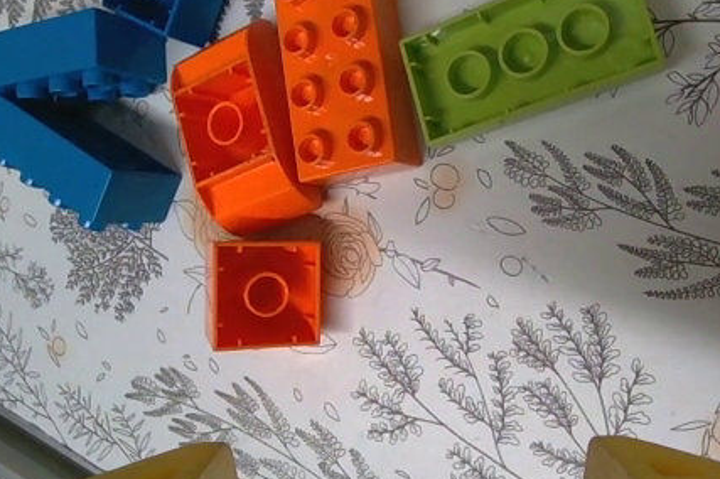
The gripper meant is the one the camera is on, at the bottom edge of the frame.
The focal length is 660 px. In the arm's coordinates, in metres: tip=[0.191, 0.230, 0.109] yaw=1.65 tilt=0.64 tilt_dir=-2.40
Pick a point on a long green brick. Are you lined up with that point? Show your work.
Long green brick: at (533, 44)
Going straight down, the gripper lands at: (552, 362)
Offset right in the picture ≈ 0.001 m
Offset up in the picture ≈ 0.085 m
Picture right, in the arm's axes = (cos(yaw), sin(yaw)) = (cos(1.65), sin(1.65)) = (-0.079, 0.997)
Picture up, in the arm's axes = (-sin(yaw), cos(yaw)) = (-0.997, -0.079)
Move = offset right × picture right + offset up × picture up = 0.001 × (-0.079, 0.997) + 0.085 × (-0.997, -0.079) = (-0.085, -0.006) m
Goal = tip + move = (0.191, 0.230) + (-0.085, -0.006) = (0.106, 0.224) m
Distance to move = √((-0.085)² + (-0.006)²) = 0.085 m
Lined up (within 0.02 m)? 0.085 ≥ 0.02, so no
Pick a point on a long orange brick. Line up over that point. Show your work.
Long orange brick: at (343, 63)
Going straight down, the gripper lands at: (552, 362)
Offset right in the picture ≈ -0.051 m
Offset up in the picture ≈ 0.084 m
Picture right, in the arm's axes = (cos(yaw), sin(yaw)) = (cos(1.65), sin(1.65)) = (-0.079, 0.997)
Picture up, in the arm's axes = (-sin(yaw), cos(yaw)) = (-0.997, -0.079)
Move = offset right × picture right + offset up × picture up = -0.051 × (-0.079, 0.997) + 0.084 × (-0.997, -0.079) = (-0.080, -0.057) m
Goal = tip + move = (0.191, 0.230) + (-0.080, -0.057) = (0.111, 0.173) m
Distance to move = √((-0.080)² + (-0.057)²) = 0.098 m
Lined up before the move (within 0.02 m)? 0.098 ≥ 0.02, so no
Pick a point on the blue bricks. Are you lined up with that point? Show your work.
Blue bricks: at (64, 51)
Going straight down, the gripper lands at: (552, 362)
Offset right in the picture ≈ -0.147 m
Offset up in the picture ≈ 0.097 m
Picture right, in the arm's axes = (cos(yaw), sin(yaw)) = (cos(1.65), sin(1.65)) = (-0.079, 0.997)
Picture up, in the arm's axes = (-sin(yaw), cos(yaw)) = (-0.997, -0.079)
Move = offset right × picture right + offset up × picture up = -0.147 × (-0.079, 0.997) + 0.097 × (-0.997, -0.079) = (-0.085, -0.154) m
Goal = tip + move = (0.191, 0.230) + (-0.085, -0.154) = (0.106, 0.076) m
Distance to move = √((-0.085)² + (-0.154)²) = 0.176 m
Lined up (within 0.02 m)? 0.176 ≥ 0.02, so no
